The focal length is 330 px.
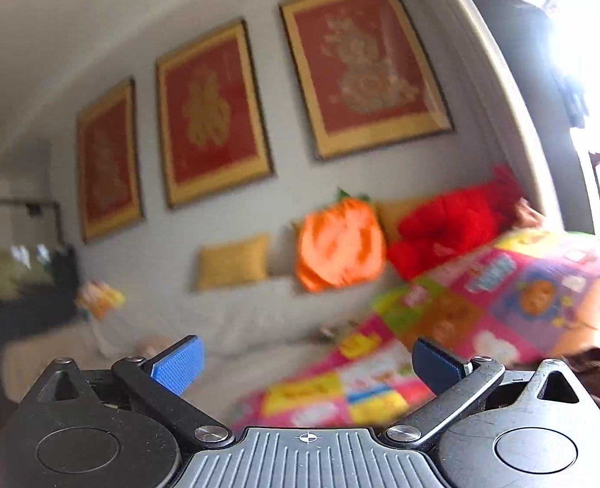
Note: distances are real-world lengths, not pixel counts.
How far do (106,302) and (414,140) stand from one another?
198.9 cm

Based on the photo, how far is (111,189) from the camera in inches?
76.67

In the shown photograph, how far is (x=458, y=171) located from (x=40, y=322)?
2511 mm

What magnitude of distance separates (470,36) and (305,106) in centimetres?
88.4

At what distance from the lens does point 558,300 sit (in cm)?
49.3

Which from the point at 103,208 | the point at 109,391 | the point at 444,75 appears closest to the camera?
the point at 109,391

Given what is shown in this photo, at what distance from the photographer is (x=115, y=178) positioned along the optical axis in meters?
1.94

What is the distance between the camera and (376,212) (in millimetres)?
1414

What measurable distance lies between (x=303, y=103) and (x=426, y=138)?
2.088ft

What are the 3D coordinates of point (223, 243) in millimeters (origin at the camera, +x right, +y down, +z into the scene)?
(-401, -7, 1690)

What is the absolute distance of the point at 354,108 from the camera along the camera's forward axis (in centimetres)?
148.9

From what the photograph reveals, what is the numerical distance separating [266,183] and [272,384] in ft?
3.39

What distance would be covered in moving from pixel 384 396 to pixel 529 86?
1.28 m

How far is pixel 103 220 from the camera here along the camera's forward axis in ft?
6.47

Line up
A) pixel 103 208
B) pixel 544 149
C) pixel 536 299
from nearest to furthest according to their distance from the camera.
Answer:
pixel 536 299 → pixel 544 149 → pixel 103 208

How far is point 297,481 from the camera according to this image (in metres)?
0.04

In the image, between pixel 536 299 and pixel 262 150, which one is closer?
pixel 536 299

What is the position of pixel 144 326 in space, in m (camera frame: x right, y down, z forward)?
(-0.851, 0.436, 1.600)

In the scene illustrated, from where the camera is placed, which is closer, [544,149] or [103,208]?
[544,149]

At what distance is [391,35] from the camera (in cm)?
141.5

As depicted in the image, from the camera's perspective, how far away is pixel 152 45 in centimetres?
179.3

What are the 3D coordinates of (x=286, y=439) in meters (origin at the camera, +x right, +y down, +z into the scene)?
(-0.003, 0.036, 0.054)

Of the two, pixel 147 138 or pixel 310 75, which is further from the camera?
pixel 147 138
